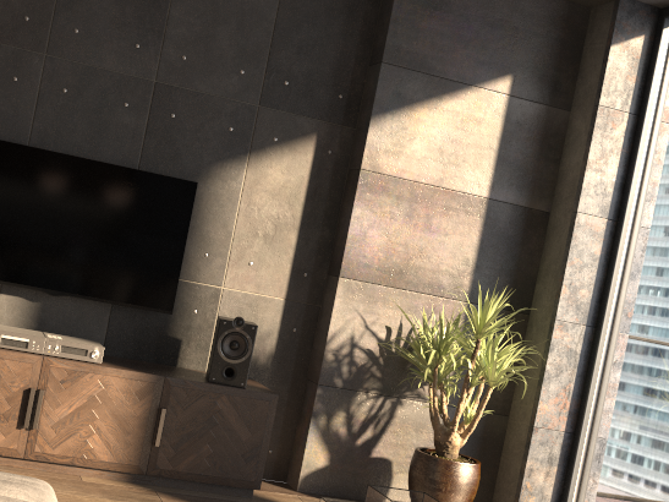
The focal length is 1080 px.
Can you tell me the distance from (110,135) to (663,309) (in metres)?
3.01

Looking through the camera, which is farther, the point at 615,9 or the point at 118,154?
the point at 615,9

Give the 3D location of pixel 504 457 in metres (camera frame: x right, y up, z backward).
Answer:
(0.98, -1.19, -6.27)

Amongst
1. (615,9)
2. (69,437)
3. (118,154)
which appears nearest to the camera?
(69,437)

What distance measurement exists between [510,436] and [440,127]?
181 centimetres

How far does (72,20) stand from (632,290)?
3.30 meters

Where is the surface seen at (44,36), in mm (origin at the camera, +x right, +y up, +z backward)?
(-1501, 1111, -5549)

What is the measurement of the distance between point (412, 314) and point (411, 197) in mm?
650

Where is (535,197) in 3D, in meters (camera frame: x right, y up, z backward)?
(1.15, 0.30, -6.31)

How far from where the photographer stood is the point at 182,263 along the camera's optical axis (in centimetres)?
584

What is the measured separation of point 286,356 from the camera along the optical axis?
19.9 feet

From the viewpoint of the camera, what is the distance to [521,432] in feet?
20.2

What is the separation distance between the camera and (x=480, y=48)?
20.2ft

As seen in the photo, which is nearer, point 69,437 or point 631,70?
point 69,437

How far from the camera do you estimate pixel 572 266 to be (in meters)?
6.03

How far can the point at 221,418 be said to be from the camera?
17.7 ft

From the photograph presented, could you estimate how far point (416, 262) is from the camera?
608 cm

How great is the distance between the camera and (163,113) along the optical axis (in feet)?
18.9

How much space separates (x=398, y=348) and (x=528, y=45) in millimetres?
1895

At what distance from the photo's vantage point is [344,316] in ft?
19.5

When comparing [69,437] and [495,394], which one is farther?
[495,394]

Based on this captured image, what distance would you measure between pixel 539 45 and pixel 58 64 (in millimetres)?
2704

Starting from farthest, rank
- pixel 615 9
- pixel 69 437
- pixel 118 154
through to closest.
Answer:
pixel 615 9 → pixel 118 154 → pixel 69 437
